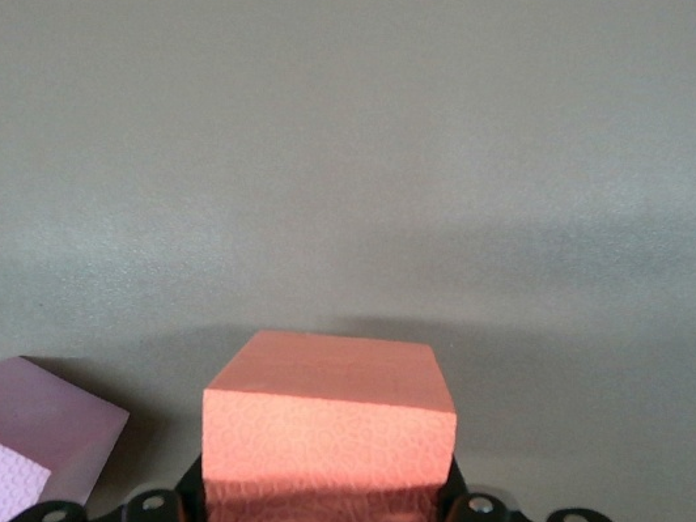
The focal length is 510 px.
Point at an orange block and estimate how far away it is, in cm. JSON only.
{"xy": [330, 429], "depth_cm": 11.8}
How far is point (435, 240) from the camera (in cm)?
23.4
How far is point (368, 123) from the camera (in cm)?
23.1
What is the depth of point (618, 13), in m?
0.230
